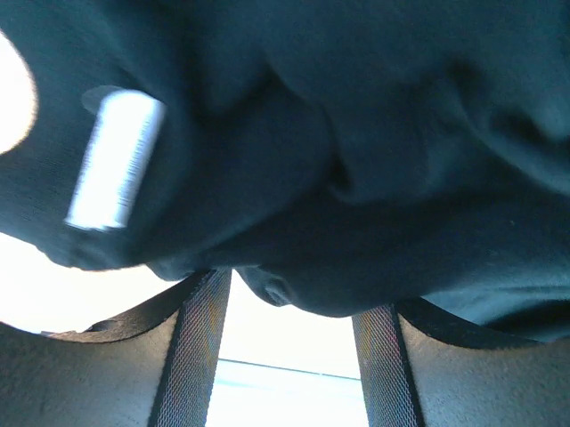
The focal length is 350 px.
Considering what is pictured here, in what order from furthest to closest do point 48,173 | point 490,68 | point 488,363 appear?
point 48,173 → point 490,68 → point 488,363

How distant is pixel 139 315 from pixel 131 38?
0.214 feet

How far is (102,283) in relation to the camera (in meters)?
0.190

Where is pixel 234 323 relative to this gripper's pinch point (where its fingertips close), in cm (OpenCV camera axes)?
(-3.6, 5.0, 7.8)

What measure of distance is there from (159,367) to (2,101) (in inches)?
3.60

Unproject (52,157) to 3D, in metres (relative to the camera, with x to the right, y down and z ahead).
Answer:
(-0.067, -0.017, 0.097)

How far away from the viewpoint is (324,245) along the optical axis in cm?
10.4

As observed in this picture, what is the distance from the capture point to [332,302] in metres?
0.103

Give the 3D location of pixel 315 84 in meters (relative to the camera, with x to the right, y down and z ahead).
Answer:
(0.006, -0.032, 0.083)

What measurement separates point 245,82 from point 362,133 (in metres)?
0.032

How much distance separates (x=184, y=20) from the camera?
7.9 cm

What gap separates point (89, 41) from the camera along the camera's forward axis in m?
0.081

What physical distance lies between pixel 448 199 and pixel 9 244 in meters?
0.191

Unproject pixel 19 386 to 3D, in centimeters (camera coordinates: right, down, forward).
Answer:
(-3.0, 1.9, 3.8)

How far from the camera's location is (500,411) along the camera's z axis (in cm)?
5.0

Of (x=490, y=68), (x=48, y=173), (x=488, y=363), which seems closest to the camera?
(x=488, y=363)

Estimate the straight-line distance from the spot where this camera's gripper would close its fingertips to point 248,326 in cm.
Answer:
10.0

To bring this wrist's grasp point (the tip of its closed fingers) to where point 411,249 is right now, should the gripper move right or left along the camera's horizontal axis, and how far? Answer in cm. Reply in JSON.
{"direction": "right", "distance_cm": 3.5}

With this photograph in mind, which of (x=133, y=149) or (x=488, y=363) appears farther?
(x=133, y=149)

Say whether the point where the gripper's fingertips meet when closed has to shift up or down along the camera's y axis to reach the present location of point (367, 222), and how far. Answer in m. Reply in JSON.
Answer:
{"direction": "up", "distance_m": 0.018}

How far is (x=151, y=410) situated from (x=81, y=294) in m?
0.167

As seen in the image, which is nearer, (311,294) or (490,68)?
(490,68)

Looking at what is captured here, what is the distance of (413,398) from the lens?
0.241 ft

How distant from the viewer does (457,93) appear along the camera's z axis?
0.272 feet

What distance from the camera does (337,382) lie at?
0.323 meters

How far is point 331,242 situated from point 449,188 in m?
0.036
